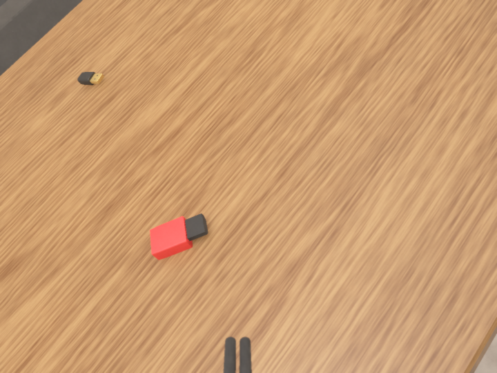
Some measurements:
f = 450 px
How far is point (383, 88) displaced vertically from the end effector's aim, in the end effector frame? In centimeters, please. up 6.3
How close are the fingertips to the plug, distance-wise? In centimeters, please. Number only. 21.5
Sideways move to line up with point (100, 264), please. In centimeters, please. left 11.2
Approach-axis distance from fingertips to point (383, 88), please. In centimeters, please. Number only. 25.2
how much to nudge the hand left or right for point (373, 341)
In centimeters, please. right 7.6
Need the left-right offset of point (383, 88) wrt the fingertips. In centimeters, please. right 11.5
How far away along the pointing direction is point (373, 341) from the gripper fingertips? In centimeters, please. Number only. 11.5
